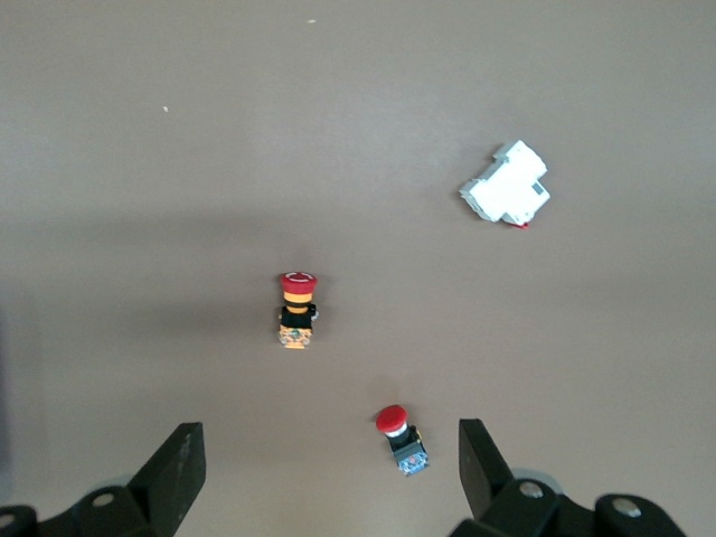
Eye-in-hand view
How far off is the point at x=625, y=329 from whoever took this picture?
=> 52.8 cm
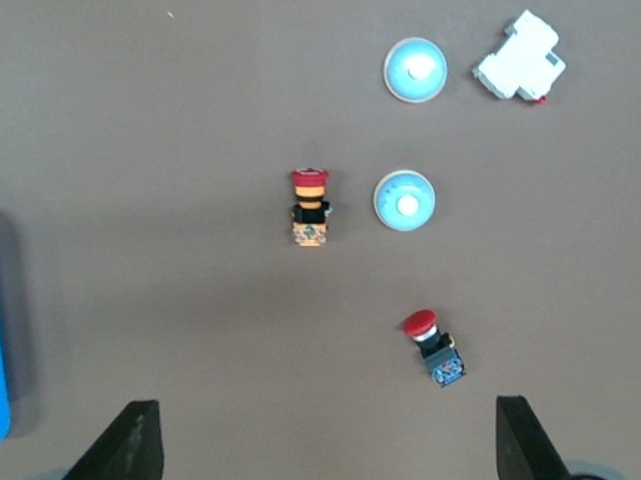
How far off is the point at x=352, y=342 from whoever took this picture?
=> 63.9 cm
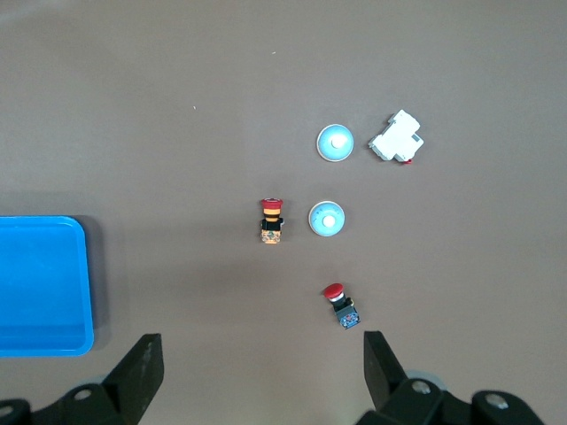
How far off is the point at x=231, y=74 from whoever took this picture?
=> 59.3 cm
